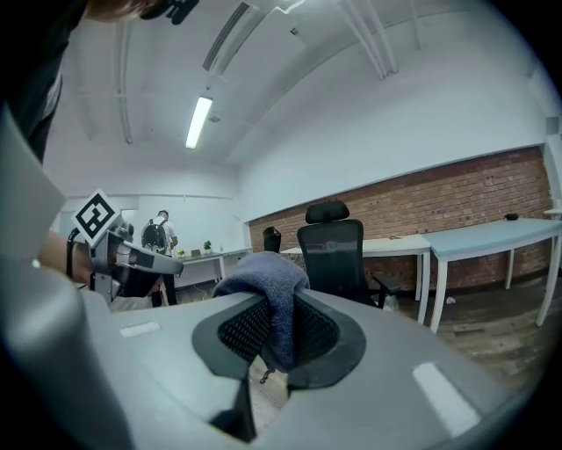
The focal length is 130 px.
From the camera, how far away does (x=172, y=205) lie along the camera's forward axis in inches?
92.18

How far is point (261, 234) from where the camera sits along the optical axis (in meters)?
3.035

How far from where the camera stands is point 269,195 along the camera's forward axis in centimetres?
252.6

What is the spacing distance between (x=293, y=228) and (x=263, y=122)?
202.1 cm

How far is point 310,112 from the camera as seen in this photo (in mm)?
1675

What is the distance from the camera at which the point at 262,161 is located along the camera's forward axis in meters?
2.607

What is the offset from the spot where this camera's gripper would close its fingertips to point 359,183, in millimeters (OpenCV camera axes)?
(881, -543, 1275)

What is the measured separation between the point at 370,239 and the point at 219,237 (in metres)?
2.977

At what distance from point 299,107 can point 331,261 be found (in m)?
2.390

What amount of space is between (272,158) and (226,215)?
1.774m

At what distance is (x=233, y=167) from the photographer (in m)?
3.365

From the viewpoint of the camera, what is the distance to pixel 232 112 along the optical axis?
1.848 metres

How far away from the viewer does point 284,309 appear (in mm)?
89

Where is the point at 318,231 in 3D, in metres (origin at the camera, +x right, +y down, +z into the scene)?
(0.271, 0.048, 1.030)

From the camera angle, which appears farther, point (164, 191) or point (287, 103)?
point (164, 191)

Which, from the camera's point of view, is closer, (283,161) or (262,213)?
(283,161)

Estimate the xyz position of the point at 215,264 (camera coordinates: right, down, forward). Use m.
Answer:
(-1.609, 0.907, 2.861)

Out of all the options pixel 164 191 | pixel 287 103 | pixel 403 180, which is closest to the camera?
pixel 403 180

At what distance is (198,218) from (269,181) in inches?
70.71

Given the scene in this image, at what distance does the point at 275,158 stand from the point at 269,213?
3.426ft

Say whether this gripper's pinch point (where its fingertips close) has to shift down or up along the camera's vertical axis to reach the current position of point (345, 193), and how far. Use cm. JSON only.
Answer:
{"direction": "up", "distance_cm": 46.9}

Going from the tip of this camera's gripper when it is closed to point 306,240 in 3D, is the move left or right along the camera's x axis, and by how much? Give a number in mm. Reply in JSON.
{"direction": "right", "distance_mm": 189}

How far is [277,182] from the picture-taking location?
233.9cm

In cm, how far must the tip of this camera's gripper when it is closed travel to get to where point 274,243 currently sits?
175.2

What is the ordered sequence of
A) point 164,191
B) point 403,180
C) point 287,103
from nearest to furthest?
point 403,180 → point 287,103 → point 164,191

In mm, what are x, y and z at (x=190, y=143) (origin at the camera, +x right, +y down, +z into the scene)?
(-1705, -1487, 1890)
